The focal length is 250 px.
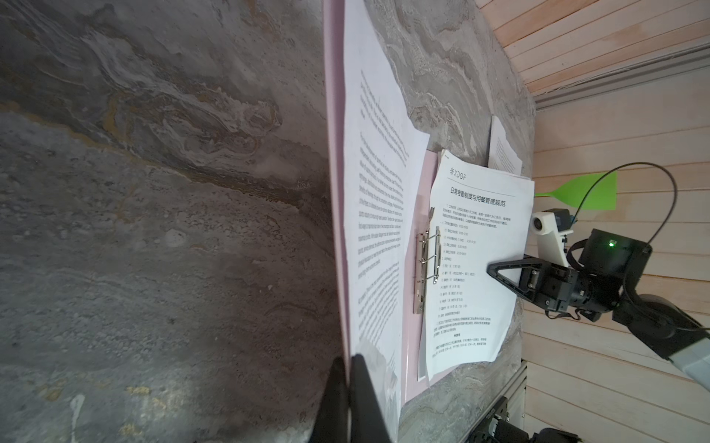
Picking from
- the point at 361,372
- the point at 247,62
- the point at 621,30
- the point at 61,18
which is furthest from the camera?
the point at 621,30

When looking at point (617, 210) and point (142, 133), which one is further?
point (617, 210)

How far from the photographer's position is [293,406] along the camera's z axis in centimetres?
20.8

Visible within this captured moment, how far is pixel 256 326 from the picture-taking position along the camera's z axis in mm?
185

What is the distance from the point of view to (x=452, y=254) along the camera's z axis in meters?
0.37

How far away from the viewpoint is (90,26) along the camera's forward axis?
123 millimetres

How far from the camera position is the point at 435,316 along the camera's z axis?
0.35 m

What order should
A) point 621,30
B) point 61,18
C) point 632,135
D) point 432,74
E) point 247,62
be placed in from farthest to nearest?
1. point 632,135
2. point 621,30
3. point 432,74
4. point 247,62
5. point 61,18

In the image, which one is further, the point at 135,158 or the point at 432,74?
the point at 432,74

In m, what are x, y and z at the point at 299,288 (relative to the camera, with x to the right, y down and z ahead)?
(-0.040, 0.047, 0.208)

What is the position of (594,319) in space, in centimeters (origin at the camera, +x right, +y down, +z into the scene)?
(39.2, 13.4, 39.3)

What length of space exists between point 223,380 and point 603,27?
840 mm

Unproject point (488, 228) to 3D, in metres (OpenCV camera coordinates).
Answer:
(0.237, 0.000, 0.419)

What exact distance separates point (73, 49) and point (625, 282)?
24.37 inches

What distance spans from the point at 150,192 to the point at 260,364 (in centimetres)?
13.3

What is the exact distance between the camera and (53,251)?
0.12 m

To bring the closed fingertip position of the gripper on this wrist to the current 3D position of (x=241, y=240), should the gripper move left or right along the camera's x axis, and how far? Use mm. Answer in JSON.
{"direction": "left", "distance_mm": 74}

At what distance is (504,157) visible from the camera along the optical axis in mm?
544

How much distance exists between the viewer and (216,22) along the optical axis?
0.16 meters

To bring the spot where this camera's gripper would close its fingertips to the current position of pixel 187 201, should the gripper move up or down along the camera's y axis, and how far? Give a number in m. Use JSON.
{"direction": "up", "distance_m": 0.066}

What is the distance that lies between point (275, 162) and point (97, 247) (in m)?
0.11

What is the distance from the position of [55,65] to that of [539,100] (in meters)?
0.97

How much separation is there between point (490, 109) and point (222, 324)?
548mm

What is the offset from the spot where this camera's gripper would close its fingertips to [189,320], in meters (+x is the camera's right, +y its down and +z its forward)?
(-0.098, 0.003, 0.062)

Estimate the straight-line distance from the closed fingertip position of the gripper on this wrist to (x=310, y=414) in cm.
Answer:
16.7

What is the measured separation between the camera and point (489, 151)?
1.580 ft

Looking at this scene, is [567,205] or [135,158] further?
[567,205]
